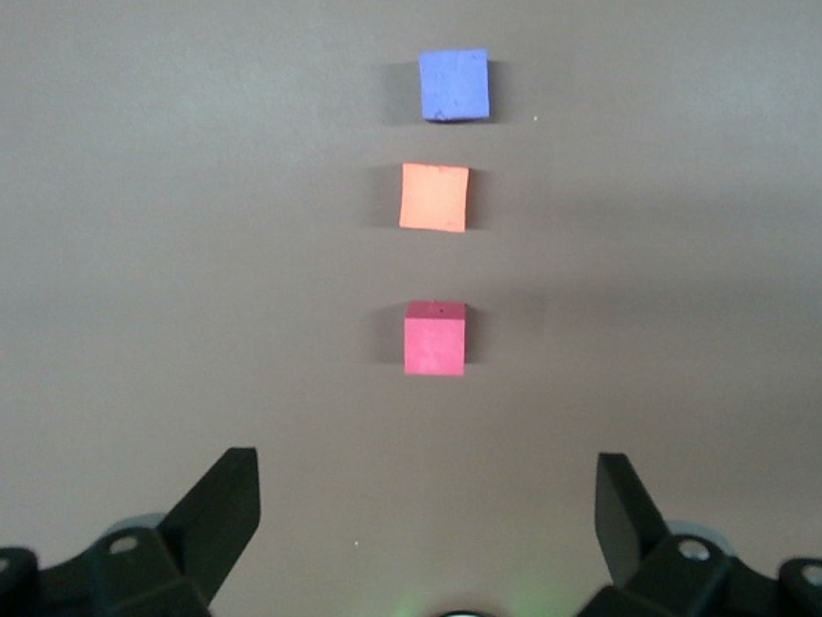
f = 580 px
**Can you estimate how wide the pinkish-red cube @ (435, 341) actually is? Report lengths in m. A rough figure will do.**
0.06

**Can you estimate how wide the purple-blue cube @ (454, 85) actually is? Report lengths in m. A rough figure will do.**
0.06

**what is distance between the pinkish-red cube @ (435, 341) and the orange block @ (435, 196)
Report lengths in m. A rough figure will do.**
0.14

